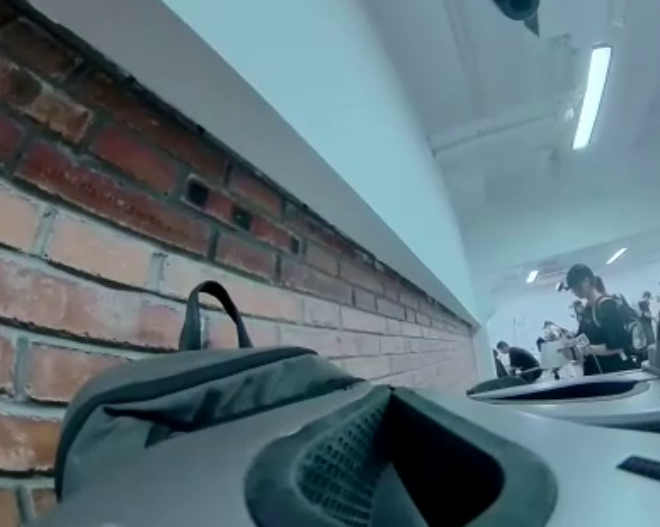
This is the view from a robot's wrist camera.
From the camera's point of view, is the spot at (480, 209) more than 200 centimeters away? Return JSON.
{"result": true}
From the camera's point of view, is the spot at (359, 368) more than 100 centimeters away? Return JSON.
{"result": false}
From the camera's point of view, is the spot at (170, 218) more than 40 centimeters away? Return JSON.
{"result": false}
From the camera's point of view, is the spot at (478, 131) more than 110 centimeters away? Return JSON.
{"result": true}
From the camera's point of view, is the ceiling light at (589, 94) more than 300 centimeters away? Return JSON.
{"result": false}
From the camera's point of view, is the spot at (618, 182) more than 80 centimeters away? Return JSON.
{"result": true}
